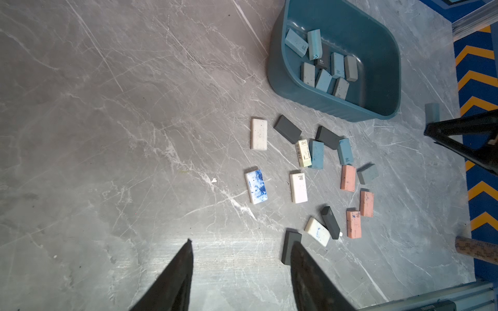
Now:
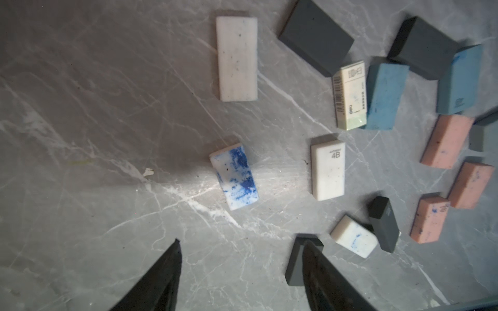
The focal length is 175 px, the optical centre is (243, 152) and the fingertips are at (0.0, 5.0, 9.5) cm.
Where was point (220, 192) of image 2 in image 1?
[247, 195]
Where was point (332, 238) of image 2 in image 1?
[305, 231]
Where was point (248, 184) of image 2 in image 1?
[262, 189]
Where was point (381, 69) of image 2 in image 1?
[313, 142]
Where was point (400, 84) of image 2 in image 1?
[321, 149]
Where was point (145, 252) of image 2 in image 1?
[202, 232]
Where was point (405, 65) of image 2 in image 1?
[322, 142]
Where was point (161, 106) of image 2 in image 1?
[225, 149]
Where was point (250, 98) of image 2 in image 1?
[264, 149]
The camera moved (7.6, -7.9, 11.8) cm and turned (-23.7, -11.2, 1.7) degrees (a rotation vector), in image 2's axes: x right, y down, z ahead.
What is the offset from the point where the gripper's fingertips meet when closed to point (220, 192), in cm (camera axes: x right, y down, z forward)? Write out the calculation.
In image 1: (247, 195)
Lens distortion: small
Corrected for the turn = (247, 195) rotated by (23.7, 11.2, -1.7) degrees = (282, 121)
Parallax in y = 121 − 192 = -71 px
Pixels from centre = 121 − 152 = -31 px
Depth = (focal length × move down − pixels from centre × move ahead) ÷ parallax = (175 × (-7.9) − (-31) × 11.8) ÷ (-71) = (-1382.5 − (-365.8)) ÷ (-71) = -1016.7 ÷ (-71) = 14.3 cm
Right of the camera ≈ -1.9 cm
Down from the camera ≈ 3.0 cm
From the fingertips = (right, down, depth) − fingertips = (-1.9, 3.0, 14.3) − (0.0, 5.0, 9.5) = (-1.9, -2.0, 4.8) cm
Would the fingertips close on that exact spot? no
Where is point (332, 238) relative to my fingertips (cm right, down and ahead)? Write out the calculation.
In image 1: (305, 231)
Lens distortion: small
Corrected for the turn = (305, 231) rotated by (23.7, 11.2, -1.7) degrees = (340, 155)
Parallax in y = 155 − 238 = -83 px
Pixels from centre = 155 − 152 = 3 px
Depth = (focal length × move down − pixels from centre × move ahead) ÷ parallax = (175 × (-7.9) − 3 × 11.8) ÷ (-83) = (-1382.5 − 35.4) ÷ (-83) = -1417.9 ÷ (-83) = 17.1 cm
Right of the camera ≈ 8.7 cm
Down from the camera ≈ 7.9 cm
From the fingertips = (right, down, depth) − fingertips = (8.7, 7.9, 17.1) − (0.0, 5.0, 9.5) = (8.7, 2.9, 7.6) cm
Would the fingertips close on that exact spot? no
